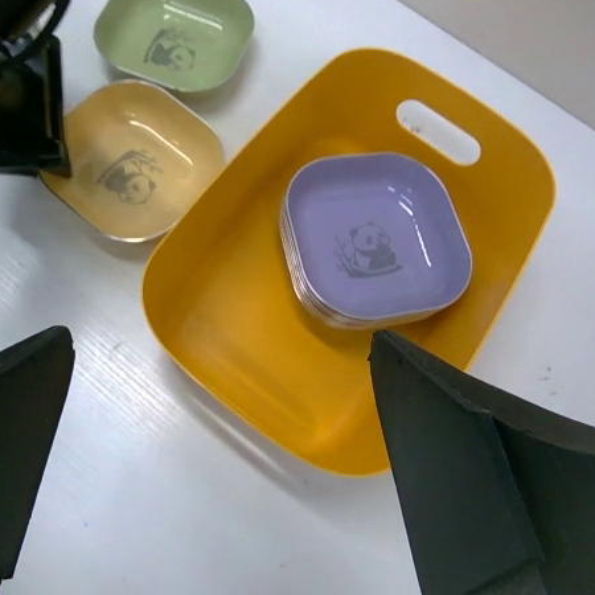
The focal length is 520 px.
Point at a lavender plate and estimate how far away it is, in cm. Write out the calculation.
Position in the image: (381, 245)
Opposite edges: (296, 255), (457, 219)
Apparent span = sqrt((457 - 296)^2 + (255 - 219)^2) = 165 px
Real span: about 13.8 cm
Depth = focal length * real span / apparent span = 520 * 13.8 / 165 = 43.5 cm
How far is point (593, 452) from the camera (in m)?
0.061
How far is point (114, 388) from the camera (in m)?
0.413
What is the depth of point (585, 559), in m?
0.060
